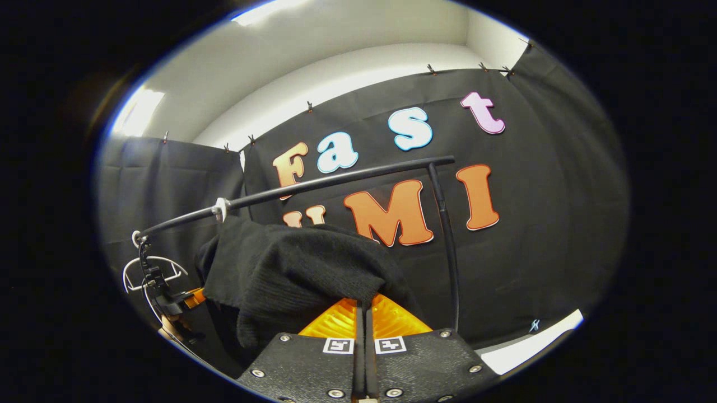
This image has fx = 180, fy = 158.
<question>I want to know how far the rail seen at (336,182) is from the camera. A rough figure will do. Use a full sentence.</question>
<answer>The rail seen at (336,182) sits 316 mm from the camera.</answer>
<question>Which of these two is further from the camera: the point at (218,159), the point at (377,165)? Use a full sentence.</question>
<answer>Looking at the point at (218,159) and the point at (377,165), the one further back is the point at (218,159).</answer>
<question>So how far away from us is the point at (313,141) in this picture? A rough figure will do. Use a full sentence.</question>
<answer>In this image, the depth of the point at (313,141) is roughly 1057 mm.</answer>
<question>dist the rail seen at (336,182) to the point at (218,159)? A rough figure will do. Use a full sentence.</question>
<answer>The vector from the rail seen at (336,182) to the point at (218,159) has a length of 1427 mm.</answer>
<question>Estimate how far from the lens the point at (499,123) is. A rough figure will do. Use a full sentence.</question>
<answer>From where the picture was taken, the point at (499,123) is about 667 mm away.</answer>
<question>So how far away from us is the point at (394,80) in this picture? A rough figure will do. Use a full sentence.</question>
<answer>In this image, the depth of the point at (394,80) is roughly 889 mm.</answer>
